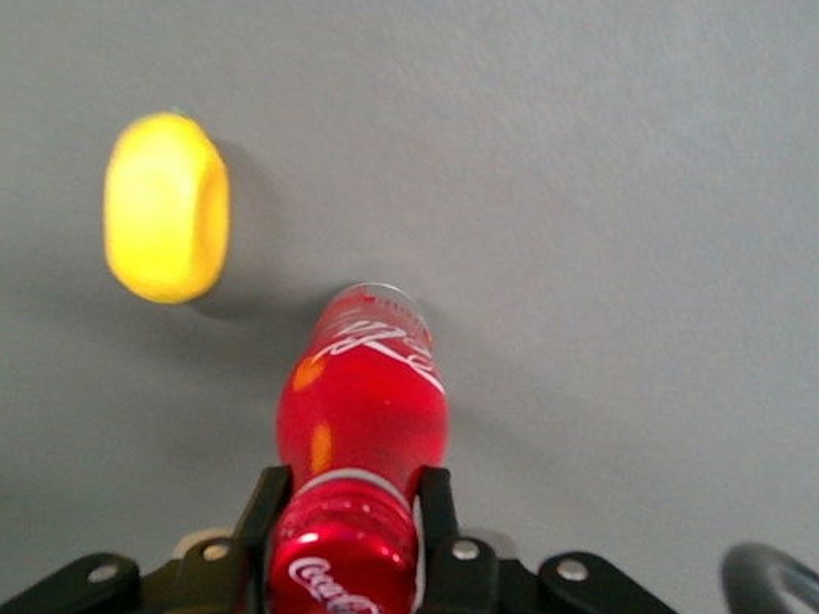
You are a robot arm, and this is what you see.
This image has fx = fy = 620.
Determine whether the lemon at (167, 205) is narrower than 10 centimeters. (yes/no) yes
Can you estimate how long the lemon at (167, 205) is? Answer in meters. 0.078 meters or so.
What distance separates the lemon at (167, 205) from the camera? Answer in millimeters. It's 240 millimeters away.
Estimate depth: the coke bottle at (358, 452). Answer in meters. It's roughly 0.131 meters from the lens.
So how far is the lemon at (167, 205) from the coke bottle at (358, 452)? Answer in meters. Just about 0.152 meters.
